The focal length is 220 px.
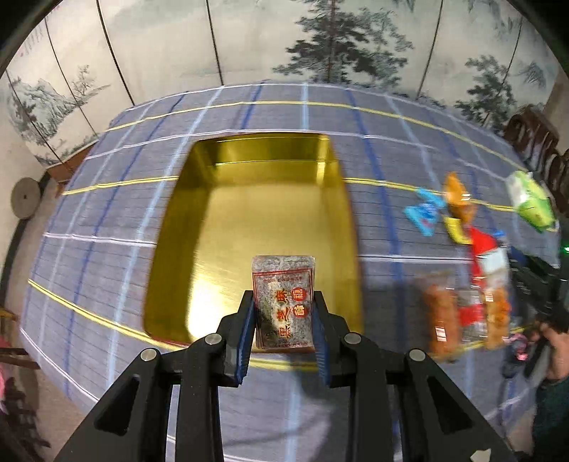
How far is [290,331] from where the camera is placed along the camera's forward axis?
0.11m

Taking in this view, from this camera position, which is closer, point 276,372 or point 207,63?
point 276,372

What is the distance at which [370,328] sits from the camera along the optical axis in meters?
0.18

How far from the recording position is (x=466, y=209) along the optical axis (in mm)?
206

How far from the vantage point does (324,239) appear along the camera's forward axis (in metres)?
0.23

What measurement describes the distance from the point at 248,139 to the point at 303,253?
0.16 m

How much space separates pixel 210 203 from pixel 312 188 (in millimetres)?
128

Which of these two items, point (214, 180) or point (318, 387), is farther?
point (214, 180)

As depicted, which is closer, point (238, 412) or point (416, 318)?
point (238, 412)

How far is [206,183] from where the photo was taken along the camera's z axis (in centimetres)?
27.4

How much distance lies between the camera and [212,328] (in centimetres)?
19.1

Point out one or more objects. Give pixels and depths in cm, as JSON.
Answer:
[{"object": "table", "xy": [106, 220], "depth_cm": 25.5}, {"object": "tin", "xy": [248, 199], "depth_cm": 26.0}, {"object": "dark sesame packet", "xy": [283, 302], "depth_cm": 11.1}]

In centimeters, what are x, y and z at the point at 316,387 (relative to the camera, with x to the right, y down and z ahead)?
(2.9, 12.9, 16.2)

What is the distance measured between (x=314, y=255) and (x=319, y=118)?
266mm

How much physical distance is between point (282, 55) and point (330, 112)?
2.068 ft

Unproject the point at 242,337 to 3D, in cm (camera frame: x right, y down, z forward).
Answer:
(-1.6, 3.8, 8.0)

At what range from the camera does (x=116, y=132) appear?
0.39m

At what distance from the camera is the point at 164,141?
0.34 meters
